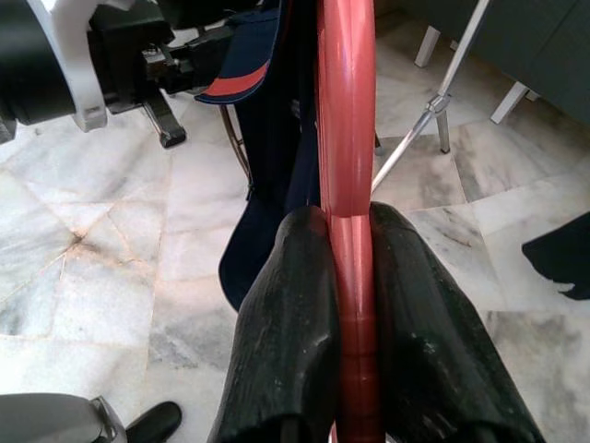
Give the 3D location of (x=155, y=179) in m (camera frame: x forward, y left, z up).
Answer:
(1.085, 0.418, 0.118)

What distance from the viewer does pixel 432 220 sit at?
1.076 meters

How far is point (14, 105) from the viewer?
0.486 feet

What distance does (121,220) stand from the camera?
3.295 ft

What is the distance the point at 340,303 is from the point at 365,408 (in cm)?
1.9

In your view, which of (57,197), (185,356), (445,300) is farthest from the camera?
(57,197)

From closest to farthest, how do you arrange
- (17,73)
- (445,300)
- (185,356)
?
(445,300) < (17,73) < (185,356)

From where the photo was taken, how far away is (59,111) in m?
0.162

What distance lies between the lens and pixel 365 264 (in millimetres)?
71

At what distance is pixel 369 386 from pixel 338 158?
0.042m

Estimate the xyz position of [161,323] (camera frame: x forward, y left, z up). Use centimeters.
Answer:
(86.7, 31.9, -24.5)

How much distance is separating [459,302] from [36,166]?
51.17 inches

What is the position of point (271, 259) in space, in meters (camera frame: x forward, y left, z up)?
(0.072, 0.005, -0.008)

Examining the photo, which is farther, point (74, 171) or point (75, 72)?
point (74, 171)

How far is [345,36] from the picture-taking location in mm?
69

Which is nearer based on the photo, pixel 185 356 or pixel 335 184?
pixel 335 184

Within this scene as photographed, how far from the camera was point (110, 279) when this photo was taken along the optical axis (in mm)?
914

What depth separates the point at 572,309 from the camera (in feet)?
3.131

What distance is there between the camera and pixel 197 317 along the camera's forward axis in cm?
88.0

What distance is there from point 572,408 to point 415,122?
91.1 centimetres

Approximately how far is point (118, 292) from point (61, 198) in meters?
0.348

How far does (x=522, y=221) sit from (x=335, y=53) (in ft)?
4.019

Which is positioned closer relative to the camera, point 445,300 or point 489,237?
point 445,300
